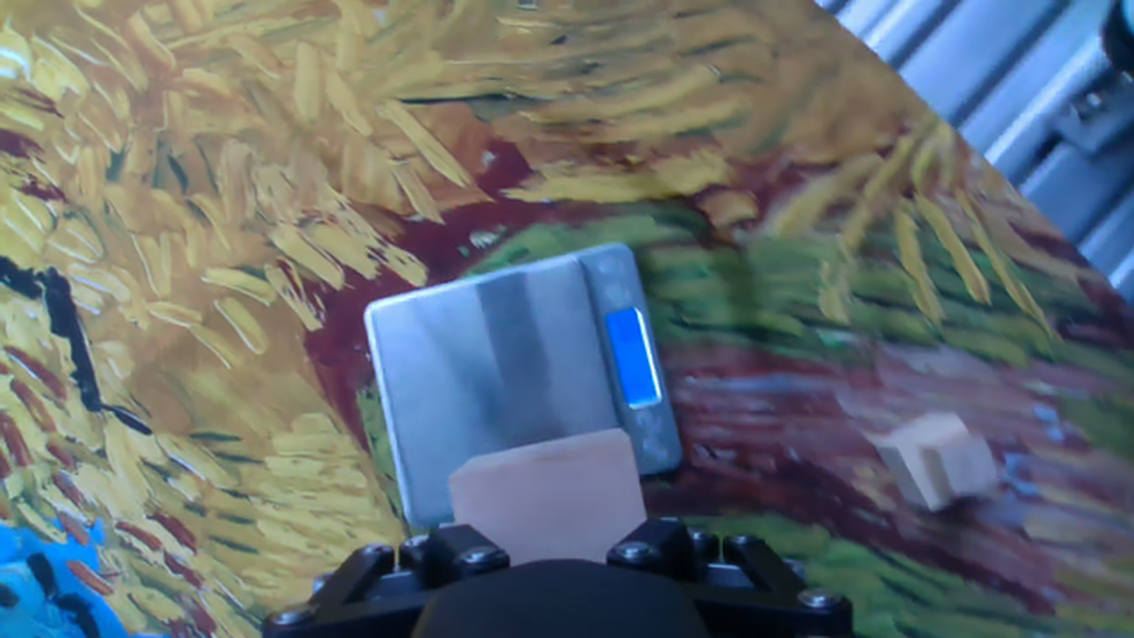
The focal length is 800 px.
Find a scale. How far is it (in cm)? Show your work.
Location: (514, 351)
Edge pixels: (385, 416), (656, 353)
Apparent size = √((656 - 385)² + (416 - 353)²) = 278 px
Real size ≈ 12.5 cm
Distance = focal length · real size / apparent size = 800 · 12.5 / 278 = 36.0 cm
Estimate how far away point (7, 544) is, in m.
0.37
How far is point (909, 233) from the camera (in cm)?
37.1
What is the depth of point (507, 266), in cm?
37.4
